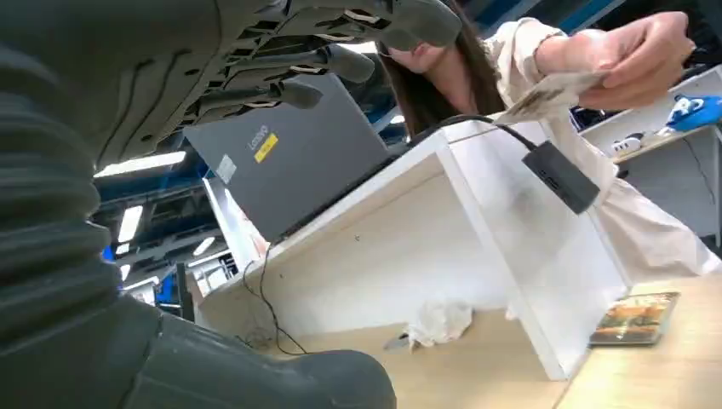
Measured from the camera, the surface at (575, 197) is 29.2 cm away.
